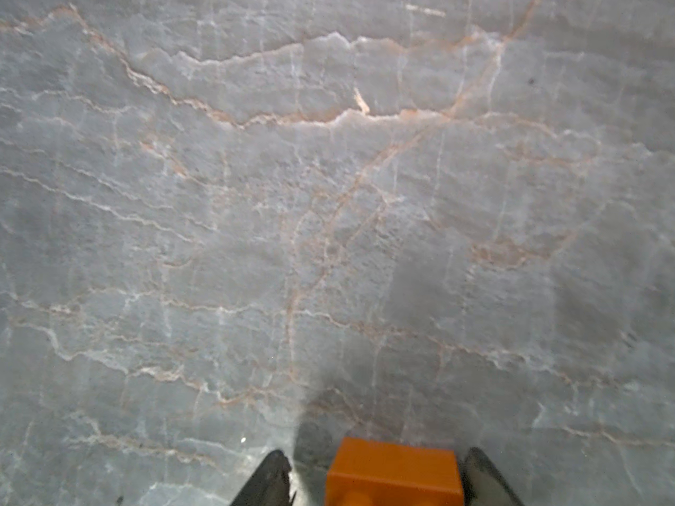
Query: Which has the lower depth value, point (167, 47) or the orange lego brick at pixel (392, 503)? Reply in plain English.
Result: The orange lego brick at pixel (392, 503) is the nearer one.
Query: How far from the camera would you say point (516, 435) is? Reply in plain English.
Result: Close to 3.6 inches.
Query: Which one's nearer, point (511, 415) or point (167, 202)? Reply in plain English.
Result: The closer one is point (511, 415).
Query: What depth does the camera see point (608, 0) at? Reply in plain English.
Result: Point (608, 0) sits about 3.6 inches away.
